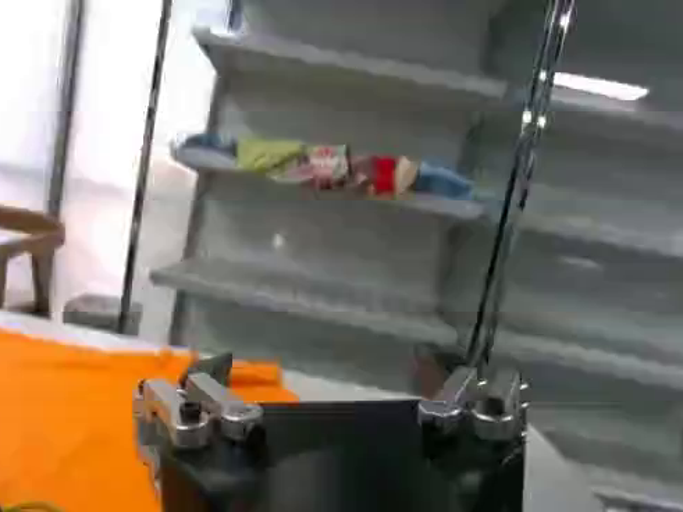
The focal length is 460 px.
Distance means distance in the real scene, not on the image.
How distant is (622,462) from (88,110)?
1708 mm

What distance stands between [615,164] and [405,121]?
20.51 inches

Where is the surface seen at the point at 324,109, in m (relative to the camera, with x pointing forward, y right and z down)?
(1.118, -0.042, -0.353)

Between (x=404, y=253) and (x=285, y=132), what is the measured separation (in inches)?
16.41

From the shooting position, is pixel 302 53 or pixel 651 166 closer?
pixel 302 53

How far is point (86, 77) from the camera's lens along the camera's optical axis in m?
1.291

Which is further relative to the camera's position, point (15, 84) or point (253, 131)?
point (15, 84)

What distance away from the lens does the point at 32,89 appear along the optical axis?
1.298 meters

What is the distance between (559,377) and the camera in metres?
1.198

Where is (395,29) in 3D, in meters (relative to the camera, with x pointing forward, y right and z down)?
(1.089, 0.125, -0.527)

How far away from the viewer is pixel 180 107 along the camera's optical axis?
1.108 m

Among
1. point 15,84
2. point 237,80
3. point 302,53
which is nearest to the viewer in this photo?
point 302,53

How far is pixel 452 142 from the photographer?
1.134 meters

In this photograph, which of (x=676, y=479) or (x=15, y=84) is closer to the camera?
(x=676, y=479)

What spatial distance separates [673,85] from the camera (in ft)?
3.725

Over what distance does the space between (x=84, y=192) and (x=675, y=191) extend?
159.7cm

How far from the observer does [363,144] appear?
3.689ft

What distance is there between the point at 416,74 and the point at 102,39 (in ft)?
3.030

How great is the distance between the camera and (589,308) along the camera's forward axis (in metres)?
1.183

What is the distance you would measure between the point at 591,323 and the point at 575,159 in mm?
412

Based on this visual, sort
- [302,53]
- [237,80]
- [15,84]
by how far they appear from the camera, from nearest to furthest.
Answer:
[302,53] → [237,80] → [15,84]

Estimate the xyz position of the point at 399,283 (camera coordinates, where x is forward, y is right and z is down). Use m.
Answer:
(1.181, 0.146, 0.069)

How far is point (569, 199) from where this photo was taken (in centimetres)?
115.3
